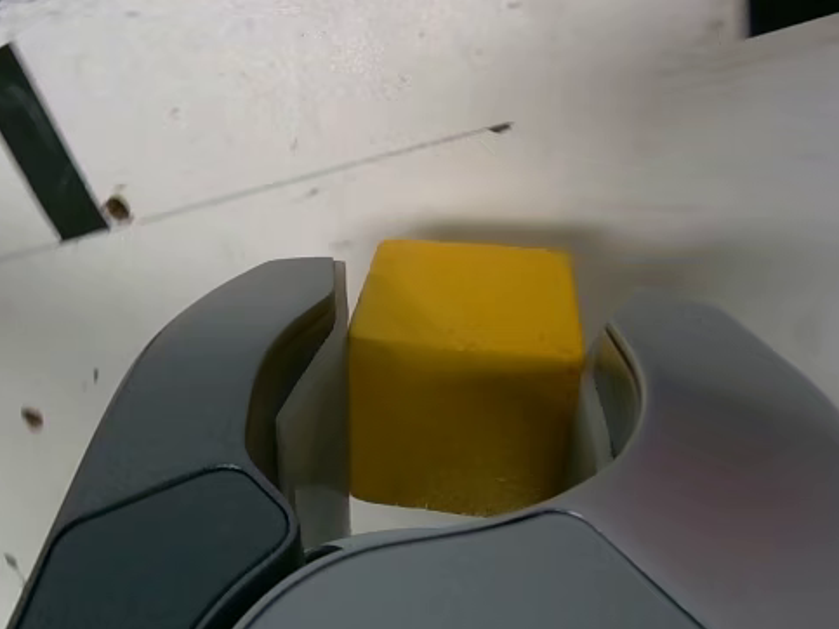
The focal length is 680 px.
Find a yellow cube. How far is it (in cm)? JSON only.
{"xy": [466, 377], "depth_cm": 10.4}
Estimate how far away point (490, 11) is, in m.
0.14
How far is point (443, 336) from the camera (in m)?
0.11
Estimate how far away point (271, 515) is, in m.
0.07
